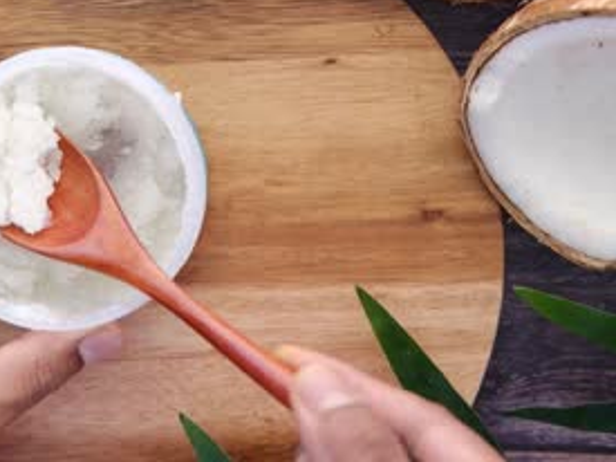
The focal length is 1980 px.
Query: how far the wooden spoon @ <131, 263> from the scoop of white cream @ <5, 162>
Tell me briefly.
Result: Around 0.055 m, point to point.
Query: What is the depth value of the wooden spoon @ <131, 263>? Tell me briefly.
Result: It's 0.668 m away.
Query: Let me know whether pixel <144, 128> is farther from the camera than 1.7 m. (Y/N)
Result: N
